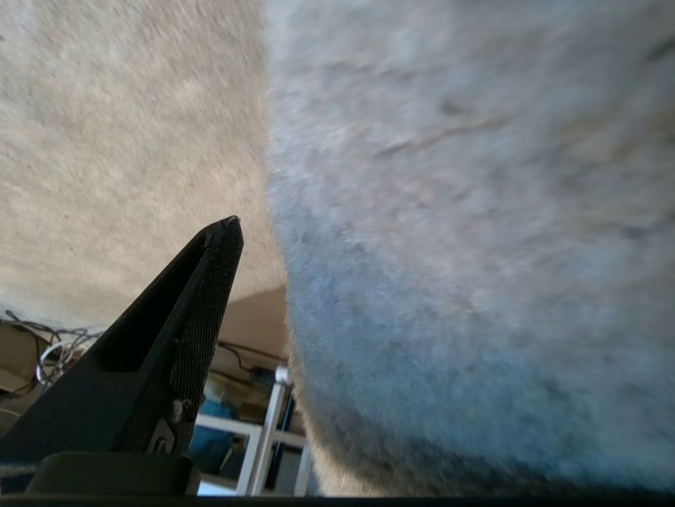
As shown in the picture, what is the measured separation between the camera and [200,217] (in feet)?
1.465

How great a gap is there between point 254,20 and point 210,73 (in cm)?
5.0

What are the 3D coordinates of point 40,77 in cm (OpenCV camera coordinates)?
(-18.3, -10.9, 29.8)

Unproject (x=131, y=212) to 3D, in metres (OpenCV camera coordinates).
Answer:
(-0.199, -0.040, 0.460)

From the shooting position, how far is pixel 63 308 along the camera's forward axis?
93.4 centimetres

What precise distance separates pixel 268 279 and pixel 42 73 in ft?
1.119

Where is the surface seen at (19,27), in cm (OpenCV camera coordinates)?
(-17.3, -12.3, 26.4)

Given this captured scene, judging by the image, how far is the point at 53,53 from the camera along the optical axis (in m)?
0.277

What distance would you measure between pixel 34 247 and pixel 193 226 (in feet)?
0.880

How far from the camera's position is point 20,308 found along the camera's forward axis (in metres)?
1.016

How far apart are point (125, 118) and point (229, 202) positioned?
0.109 meters

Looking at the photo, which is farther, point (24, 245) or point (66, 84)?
point (24, 245)

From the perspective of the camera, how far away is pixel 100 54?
0.269 metres

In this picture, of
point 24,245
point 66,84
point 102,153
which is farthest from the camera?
point 24,245

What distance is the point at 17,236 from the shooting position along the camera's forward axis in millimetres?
579

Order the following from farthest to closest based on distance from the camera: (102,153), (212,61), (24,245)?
(24,245)
(102,153)
(212,61)

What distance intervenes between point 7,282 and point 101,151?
58.4 cm

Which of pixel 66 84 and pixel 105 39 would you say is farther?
pixel 66 84

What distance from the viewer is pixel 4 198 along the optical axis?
0.476 metres

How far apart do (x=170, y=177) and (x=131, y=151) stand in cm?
3.7

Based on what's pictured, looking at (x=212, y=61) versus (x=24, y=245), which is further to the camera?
(x=24, y=245)

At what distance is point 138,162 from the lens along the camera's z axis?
1.215ft

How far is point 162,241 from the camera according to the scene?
0.516 metres
